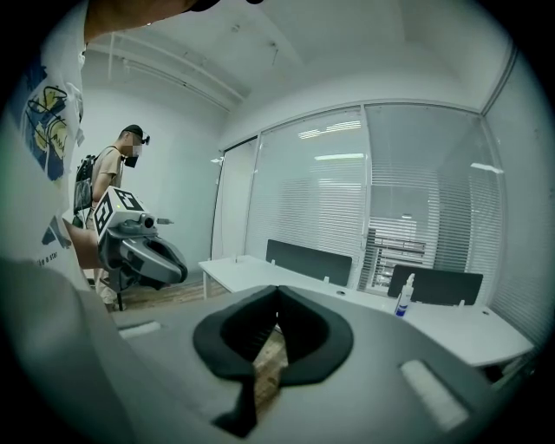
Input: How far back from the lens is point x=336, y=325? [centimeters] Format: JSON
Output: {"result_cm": 4.6}
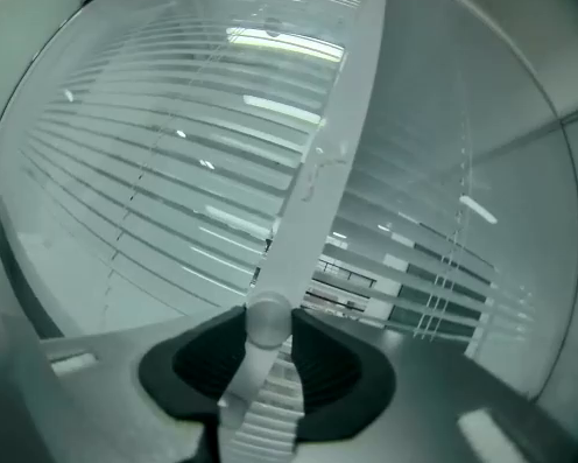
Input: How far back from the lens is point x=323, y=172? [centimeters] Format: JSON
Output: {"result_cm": 12.3}
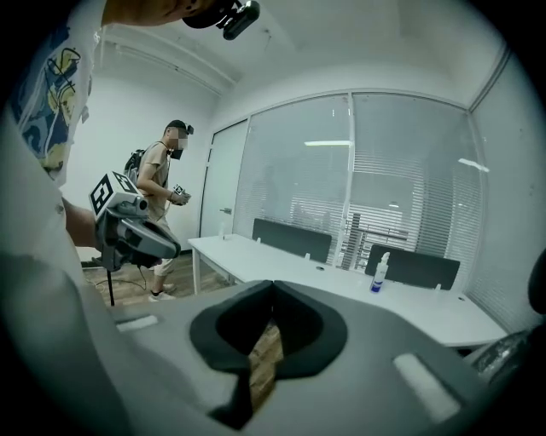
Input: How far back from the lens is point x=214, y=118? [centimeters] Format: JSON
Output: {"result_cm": 206.9}
